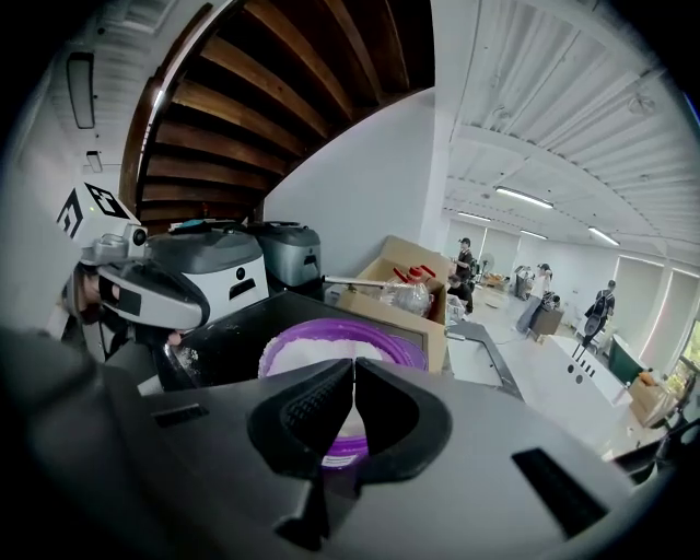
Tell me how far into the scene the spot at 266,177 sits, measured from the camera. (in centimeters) About 147.9 centimeters from the camera.
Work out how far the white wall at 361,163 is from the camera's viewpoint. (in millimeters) Approximately 1255 millimeters.
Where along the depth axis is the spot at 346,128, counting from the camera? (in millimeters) 1146 millimeters from the camera.
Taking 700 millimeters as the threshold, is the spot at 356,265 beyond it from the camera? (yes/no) yes
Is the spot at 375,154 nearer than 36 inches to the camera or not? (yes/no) no
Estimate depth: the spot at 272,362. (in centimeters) 16.5 centimeters, roughly.
